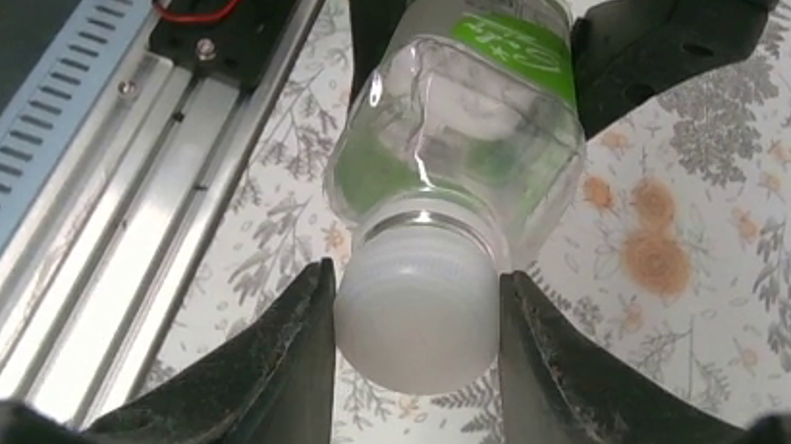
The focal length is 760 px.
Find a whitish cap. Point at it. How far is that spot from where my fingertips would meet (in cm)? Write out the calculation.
Where the fingertips would meet: at (421, 286), depth ≈ 14.9 cm
Whitish cap: at (411, 304), depth ≈ 13.8 cm
Forward = object depth - fingertip depth = 13.8 - 14.9 = -1.1 cm
Right of the fingertips ≈ -0.2 cm
Down from the fingertips ≈ 0.2 cm
Total distance = √(forward² + right² + down²) = √((-1.1)² + (-0.2)² + 0.2²) = 1.1 cm
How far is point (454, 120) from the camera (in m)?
0.181
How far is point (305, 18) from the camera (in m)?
0.500
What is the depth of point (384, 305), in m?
0.139
